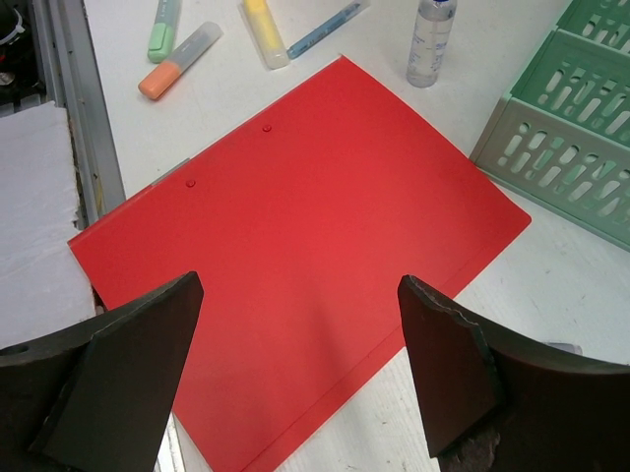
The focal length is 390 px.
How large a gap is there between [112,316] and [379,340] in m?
0.223

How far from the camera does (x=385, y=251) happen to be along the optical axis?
0.316 meters

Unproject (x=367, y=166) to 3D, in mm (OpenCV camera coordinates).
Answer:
(47, -67, 344)

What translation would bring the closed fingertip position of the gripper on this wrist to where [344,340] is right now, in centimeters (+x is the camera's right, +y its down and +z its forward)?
(2.8, 5.8, 14.2)

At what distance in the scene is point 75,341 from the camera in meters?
0.082

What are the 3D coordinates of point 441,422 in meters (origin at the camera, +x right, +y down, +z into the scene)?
(0.034, 0.048, 0.103)

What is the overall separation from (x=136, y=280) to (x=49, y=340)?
0.246 metres

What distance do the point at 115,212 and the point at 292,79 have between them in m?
0.222

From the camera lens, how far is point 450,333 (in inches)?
3.81

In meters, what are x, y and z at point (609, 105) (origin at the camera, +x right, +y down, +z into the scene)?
(0.240, -0.111, 0.311)

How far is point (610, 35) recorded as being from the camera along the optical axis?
0.343 meters

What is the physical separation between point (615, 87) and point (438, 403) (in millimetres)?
323

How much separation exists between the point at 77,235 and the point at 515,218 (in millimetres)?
375

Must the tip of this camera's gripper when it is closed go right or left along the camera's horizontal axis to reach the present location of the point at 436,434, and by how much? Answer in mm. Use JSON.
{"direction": "right", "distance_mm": 40}

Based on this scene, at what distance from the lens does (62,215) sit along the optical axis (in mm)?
357

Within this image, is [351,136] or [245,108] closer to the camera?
[351,136]

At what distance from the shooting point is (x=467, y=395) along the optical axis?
86mm

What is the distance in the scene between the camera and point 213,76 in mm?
416

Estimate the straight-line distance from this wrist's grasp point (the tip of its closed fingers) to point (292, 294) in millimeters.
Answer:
158

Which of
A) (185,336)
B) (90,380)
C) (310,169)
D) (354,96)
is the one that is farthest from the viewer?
(354,96)

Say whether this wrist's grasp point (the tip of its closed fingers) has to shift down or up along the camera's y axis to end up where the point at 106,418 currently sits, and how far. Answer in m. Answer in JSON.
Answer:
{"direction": "down", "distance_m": 0.022}

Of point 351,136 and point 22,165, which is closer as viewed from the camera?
point 351,136

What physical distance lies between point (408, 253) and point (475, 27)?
0.283 meters

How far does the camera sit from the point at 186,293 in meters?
0.134

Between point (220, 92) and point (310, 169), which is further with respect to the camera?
point (220, 92)

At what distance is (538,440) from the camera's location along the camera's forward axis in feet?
0.201

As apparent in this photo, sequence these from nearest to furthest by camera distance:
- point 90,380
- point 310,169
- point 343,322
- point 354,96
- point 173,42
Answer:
point 90,380 → point 343,322 → point 310,169 → point 354,96 → point 173,42
